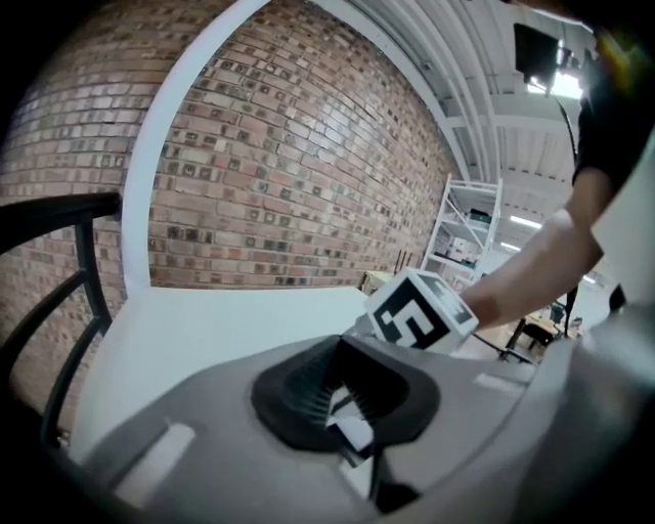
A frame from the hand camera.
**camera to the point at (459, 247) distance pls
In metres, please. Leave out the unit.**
2.516

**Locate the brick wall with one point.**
(287, 174)

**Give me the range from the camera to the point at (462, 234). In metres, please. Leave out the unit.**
2.116

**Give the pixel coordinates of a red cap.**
No red cap in this image

